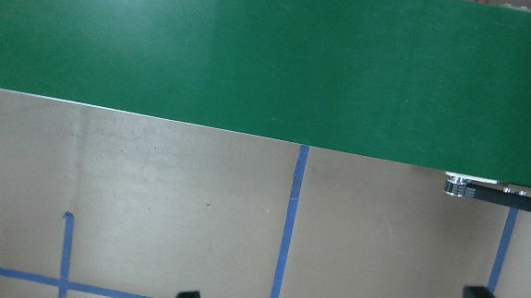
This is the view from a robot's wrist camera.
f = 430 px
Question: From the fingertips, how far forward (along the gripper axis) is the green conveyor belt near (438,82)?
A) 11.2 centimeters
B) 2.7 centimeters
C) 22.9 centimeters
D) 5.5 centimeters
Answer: C

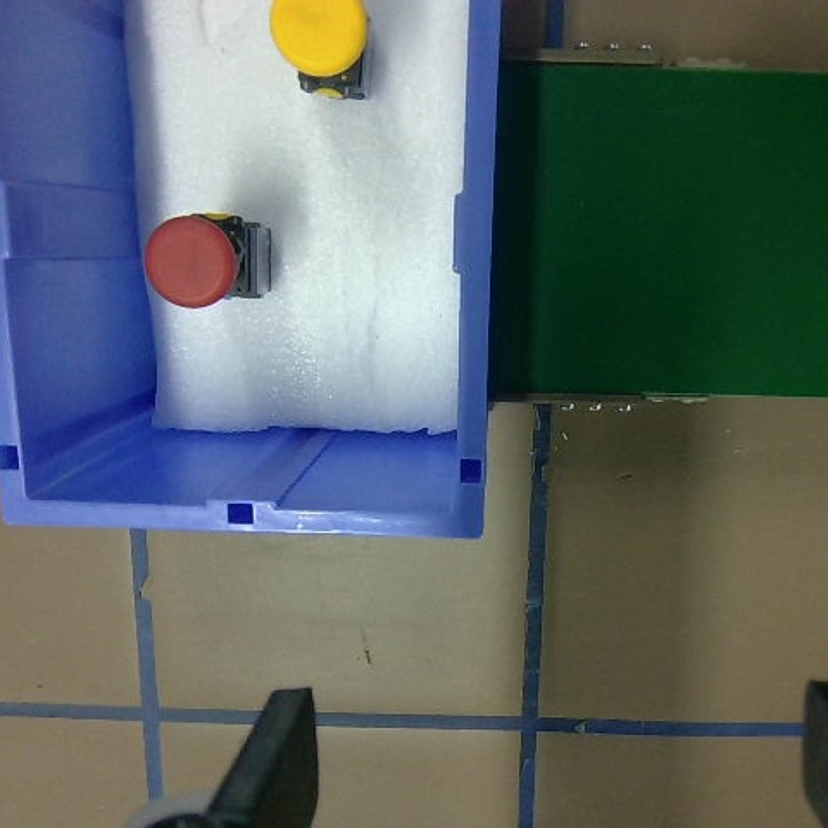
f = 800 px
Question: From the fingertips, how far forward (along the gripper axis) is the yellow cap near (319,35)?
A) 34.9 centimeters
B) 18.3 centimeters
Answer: B

